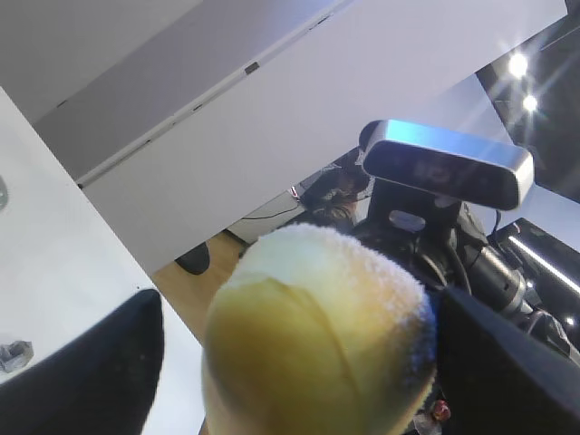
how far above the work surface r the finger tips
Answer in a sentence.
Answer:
I'd estimate 13.0 inches.
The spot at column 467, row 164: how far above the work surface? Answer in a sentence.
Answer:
It's 16.1 inches up.
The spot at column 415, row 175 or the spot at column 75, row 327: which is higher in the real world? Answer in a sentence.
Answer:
The spot at column 415, row 175 is higher.
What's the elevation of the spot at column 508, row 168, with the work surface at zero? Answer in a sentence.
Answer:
It's 16.6 inches up.
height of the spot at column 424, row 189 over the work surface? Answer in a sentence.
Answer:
Its height is 15.3 inches.
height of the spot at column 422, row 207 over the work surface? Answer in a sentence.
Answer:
It's 15.1 inches up.
